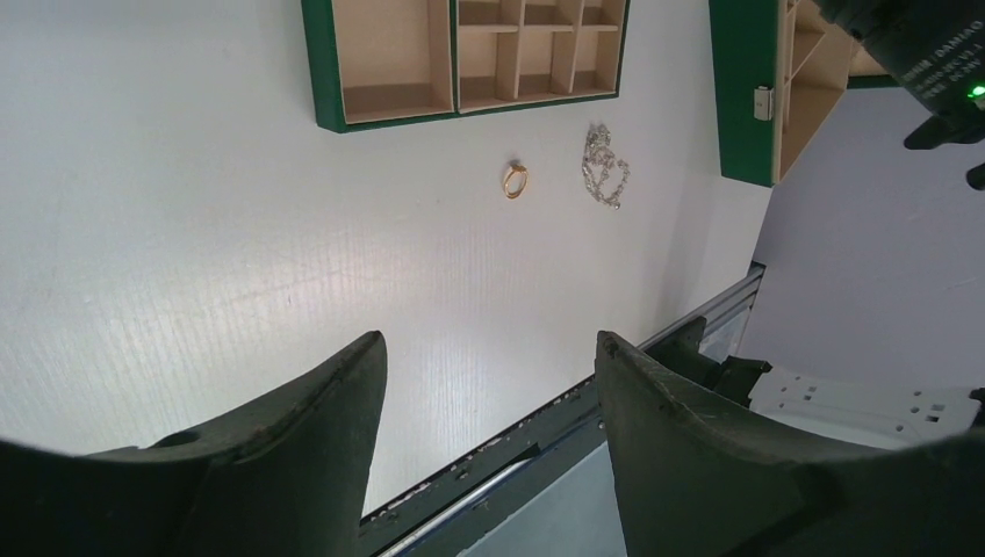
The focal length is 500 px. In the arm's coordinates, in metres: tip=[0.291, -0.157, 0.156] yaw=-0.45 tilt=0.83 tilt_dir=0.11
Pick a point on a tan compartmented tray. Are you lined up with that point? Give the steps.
Tan compartmented tray: at (538, 45)
Going straight down, the gripper lands at: (288, 216)
Offset right in the image ≈ 0.170 m
Offset up in the image ≈ 0.072 m
Image right, in the arm's axes = (cos(yaw), sin(yaw)) = (cos(-0.45), sin(-0.45)) = (0.900, -0.435)
Image up, in the arm's axes = (-sin(yaw), cos(yaw)) = (0.435, 0.900)
Move = offset right * image right + offset up * image up = 0.170 * (0.900, -0.435) + 0.072 * (0.435, 0.900) = (0.184, -0.009) m
New position = tip + move = (0.291, -0.157) + (0.184, -0.009) = (0.475, -0.166) m
Length of the move = sqrt(0.184^2 + (-0.009)^2) = 0.184 m
Lined up (within 0.02 m)? 0.184 >= 0.02, so no
